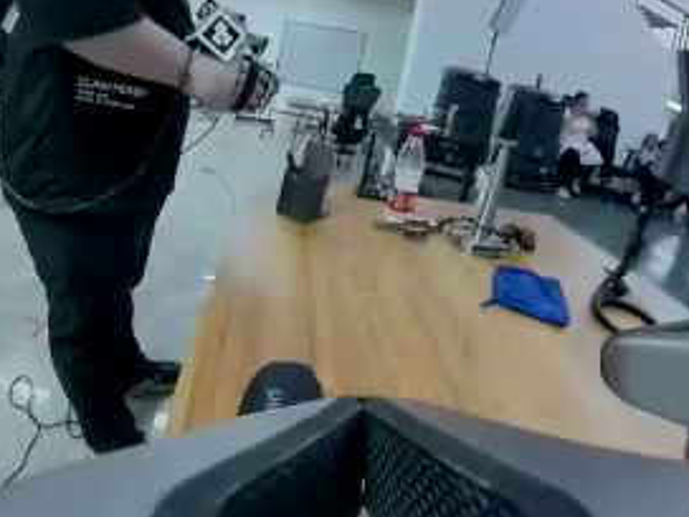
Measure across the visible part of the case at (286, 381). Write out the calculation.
Physical size ≈ 6.7 cm
Opposite edges: (244, 392), (316, 375)
Size in the image = sqrt((316 - 244)^2 + (392 - 375)^2) = 74 px
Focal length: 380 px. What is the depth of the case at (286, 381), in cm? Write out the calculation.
Distance from the camera = focal length * physical size / size in the image = 380 * 6.7 / 74 = 34.4 cm
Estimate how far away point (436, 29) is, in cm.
321.3
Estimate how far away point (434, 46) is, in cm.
325.3
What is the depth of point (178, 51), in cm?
54.6
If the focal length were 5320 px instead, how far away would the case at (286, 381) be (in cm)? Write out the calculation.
Distance from the camera = focal length * physical size / size in the image = 5320 * 6.7 / 74 = 481.7 cm
